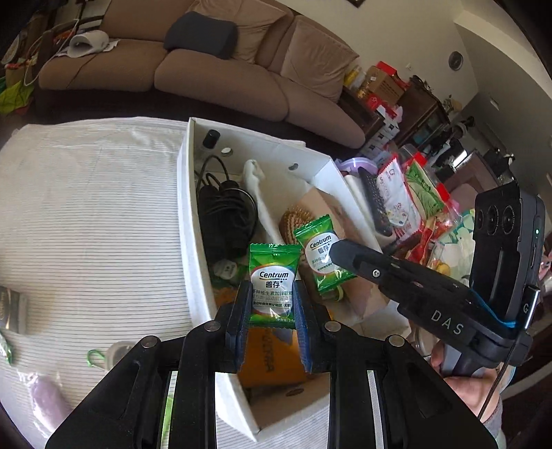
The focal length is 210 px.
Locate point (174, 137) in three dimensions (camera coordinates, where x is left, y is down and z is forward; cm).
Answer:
(20.1, -18.9, 37.8)

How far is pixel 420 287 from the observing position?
0.089 metres

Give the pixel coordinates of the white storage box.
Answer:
[183, 192]

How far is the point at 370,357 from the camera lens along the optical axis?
2.42 inches

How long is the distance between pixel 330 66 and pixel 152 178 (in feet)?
4.866

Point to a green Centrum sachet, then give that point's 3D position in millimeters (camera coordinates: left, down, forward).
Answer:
(274, 272), at (-2, 26, 127)

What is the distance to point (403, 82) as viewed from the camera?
1.421 metres

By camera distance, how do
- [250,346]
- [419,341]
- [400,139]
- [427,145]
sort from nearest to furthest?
1. [250,346]
2. [419,341]
3. [400,139]
4. [427,145]

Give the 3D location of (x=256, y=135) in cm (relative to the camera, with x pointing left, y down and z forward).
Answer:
(2.6, -16.3, 34.3)

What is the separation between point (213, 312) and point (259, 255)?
0.065 m

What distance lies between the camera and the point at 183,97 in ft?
2.287

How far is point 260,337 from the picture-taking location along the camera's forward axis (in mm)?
210

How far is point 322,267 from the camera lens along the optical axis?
157 millimetres

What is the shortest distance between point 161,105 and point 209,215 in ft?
2.480

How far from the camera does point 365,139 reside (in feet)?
4.036

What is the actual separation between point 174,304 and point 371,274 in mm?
227

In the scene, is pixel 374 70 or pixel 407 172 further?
pixel 374 70

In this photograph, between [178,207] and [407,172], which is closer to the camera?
[178,207]

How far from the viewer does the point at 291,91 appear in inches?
39.08
